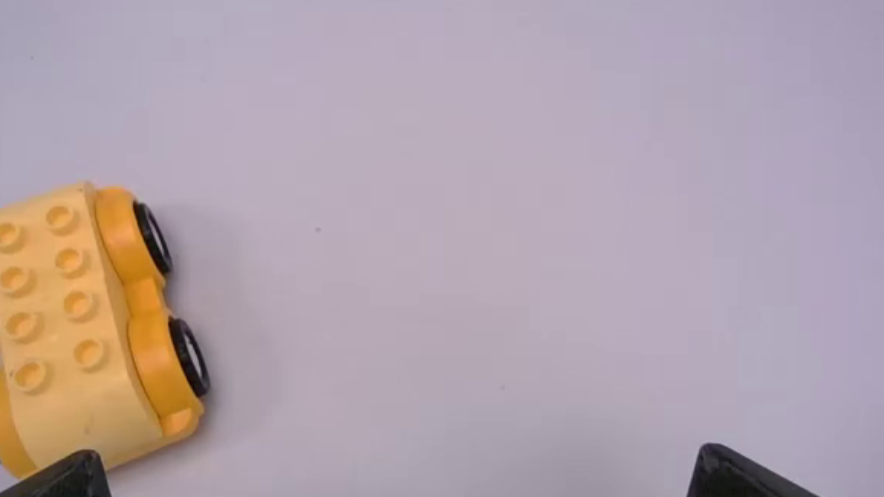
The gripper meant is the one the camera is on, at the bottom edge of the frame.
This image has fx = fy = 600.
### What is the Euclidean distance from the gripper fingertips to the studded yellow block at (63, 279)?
0.133 m

